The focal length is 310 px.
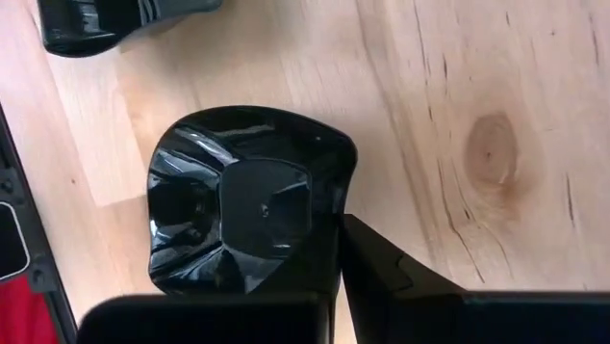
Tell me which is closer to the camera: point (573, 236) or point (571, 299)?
point (571, 299)

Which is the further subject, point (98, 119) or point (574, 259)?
point (98, 119)

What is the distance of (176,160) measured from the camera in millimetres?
116

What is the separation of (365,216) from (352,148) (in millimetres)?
31

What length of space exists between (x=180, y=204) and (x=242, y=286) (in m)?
0.039

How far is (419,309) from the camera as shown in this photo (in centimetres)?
4.5

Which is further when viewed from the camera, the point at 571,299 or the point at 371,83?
the point at 371,83

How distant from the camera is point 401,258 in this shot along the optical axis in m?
0.071

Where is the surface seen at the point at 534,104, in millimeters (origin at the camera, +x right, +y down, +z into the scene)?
(76, -22, 100)

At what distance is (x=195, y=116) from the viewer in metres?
0.112

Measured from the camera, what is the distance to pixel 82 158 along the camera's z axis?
6.91 inches

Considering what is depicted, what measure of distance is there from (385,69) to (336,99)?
0.070 ft

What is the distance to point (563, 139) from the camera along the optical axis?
0.324ft

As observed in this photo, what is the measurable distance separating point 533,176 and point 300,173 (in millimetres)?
79

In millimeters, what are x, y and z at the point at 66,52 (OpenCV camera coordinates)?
(-85, -43, 112)

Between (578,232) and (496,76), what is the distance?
2.32 inches

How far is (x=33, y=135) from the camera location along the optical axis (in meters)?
0.186

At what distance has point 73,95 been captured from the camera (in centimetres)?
17.0

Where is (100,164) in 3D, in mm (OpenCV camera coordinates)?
(-111, -4, 171)

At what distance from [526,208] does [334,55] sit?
0.088 metres

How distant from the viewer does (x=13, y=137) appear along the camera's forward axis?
7.57 inches

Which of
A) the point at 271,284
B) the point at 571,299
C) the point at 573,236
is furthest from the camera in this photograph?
the point at 573,236

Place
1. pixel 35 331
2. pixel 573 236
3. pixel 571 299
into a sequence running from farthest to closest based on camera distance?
pixel 35 331, pixel 573 236, pixel 571 299
